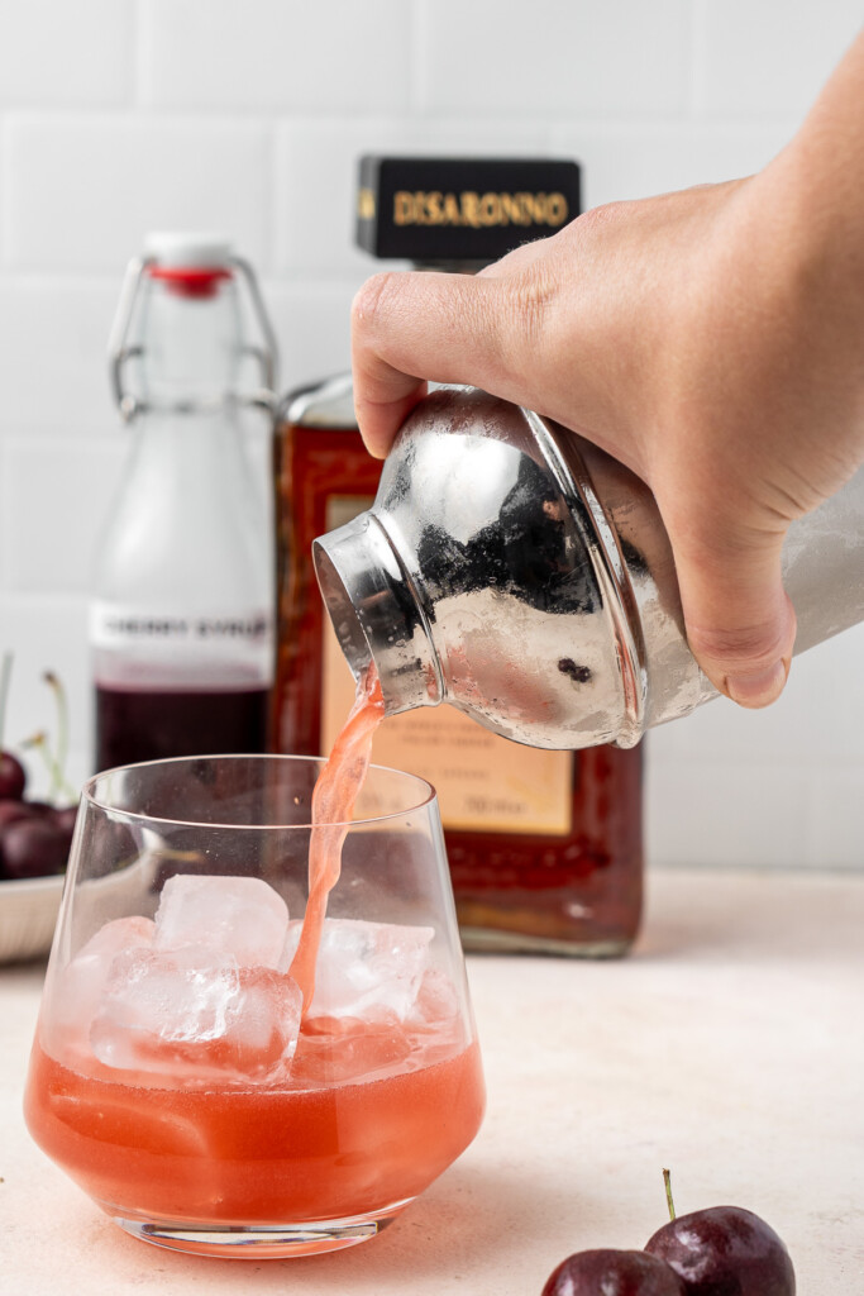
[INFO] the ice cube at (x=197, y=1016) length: 40 millimetres
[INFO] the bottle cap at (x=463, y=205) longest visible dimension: 63 millimetres
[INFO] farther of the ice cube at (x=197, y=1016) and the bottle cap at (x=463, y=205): the bottle cap
